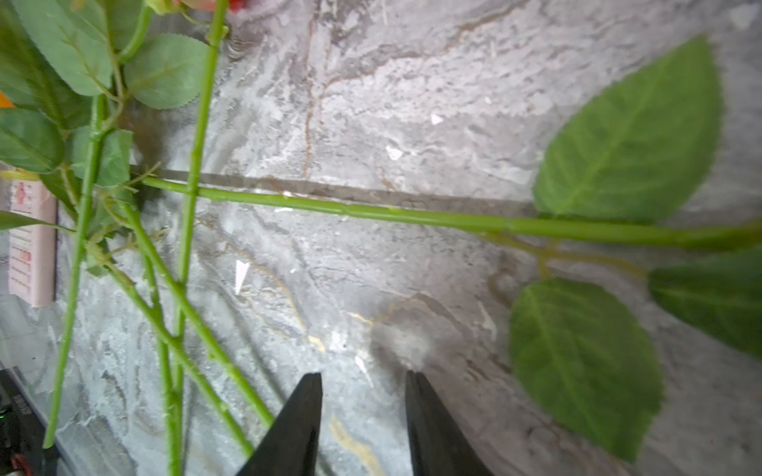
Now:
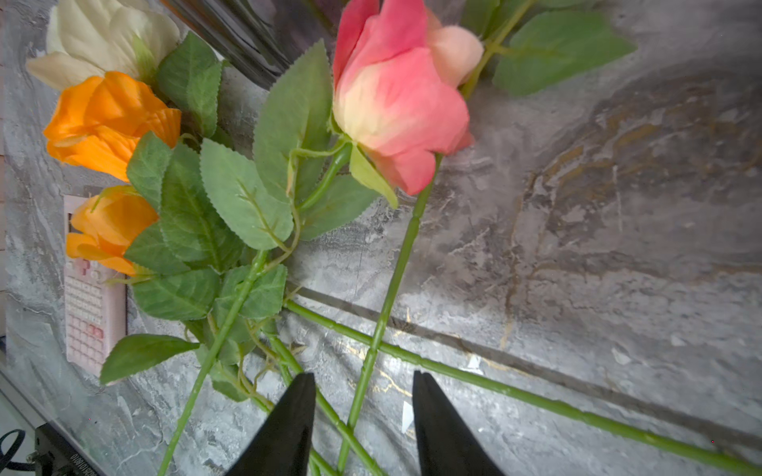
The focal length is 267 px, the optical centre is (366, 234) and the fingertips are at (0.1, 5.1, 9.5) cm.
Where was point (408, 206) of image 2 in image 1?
[236, 62]
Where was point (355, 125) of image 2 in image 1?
out of view
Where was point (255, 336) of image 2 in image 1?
[113, 210]
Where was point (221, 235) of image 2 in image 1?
[62, 92]
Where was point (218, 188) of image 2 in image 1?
[40, 30]
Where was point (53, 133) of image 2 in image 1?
out of view
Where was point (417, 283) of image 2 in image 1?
[243, 135]
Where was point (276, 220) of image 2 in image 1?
[96, 64]
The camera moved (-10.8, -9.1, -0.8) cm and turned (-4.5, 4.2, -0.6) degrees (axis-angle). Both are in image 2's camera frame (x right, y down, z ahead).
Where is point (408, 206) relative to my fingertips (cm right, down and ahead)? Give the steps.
Match in image 1: (236, 62)
Lens distortion: small
Corrected for the turn = (236, 62) rotated by (4.5, -4.2, 0.6) degrees = (204, 21)
Parallax in x = 204 - 408 = -204 px
Pixels from centre = 204 - 366 = -162 px
Depth = (focal length * move right - pixels from centre * move ahead) / parallax = (267 * (-10.8) - (-162) * (-0.8)) / (-204) = (-2883.6 - 129.6) / (-204) = -3013.2 / (-204) = 14.8 cm
Right of the camera = (x - centre x) * depth / focal length = (408 - 366) * 14.8 / 267 = 2.3 cm
Down from the camera = (y - centre y) * depth / focal length = (206 - 234) * 14.8 / 267 = -1.6 cm
Offset = (right, down, depth) - fingertips = (2.3, -1.6, 14.8) - (0.1, 5.1, 9.5) = (2.2, -6.7, 5.3) cm
Between the fingers? no
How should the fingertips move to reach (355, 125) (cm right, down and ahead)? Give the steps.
Match in image 1: out of view, so can't triangulate
Depth ~ 10.4 cm
Right of the camera ~ -0.4 cm
Down from the camera ~ -4.0 cm
Offset = (right, down, depth) - fingertips = (-0.4, -4.0, 10.4) - (0.1, 5.1, 9.5) = (-0.5, -9.1, 0.9) cm
Between the fingers? no
